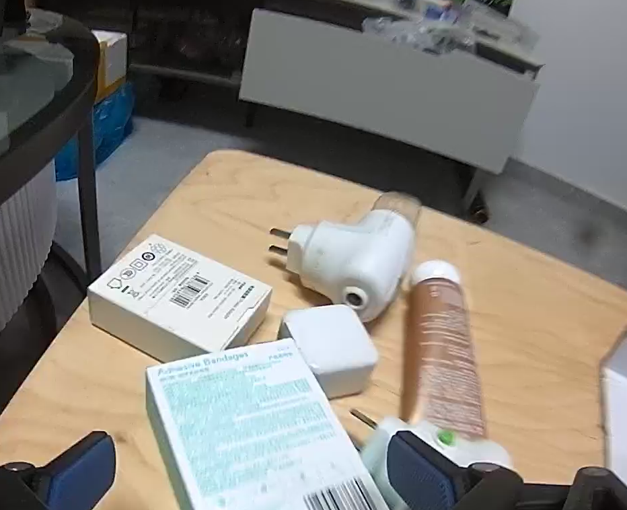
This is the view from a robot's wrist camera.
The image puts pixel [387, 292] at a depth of 27.1 cm.
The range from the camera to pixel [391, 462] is 12.9 cm.
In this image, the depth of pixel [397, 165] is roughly 138.6 cm.
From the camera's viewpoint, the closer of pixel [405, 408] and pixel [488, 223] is pixel [405, 408].
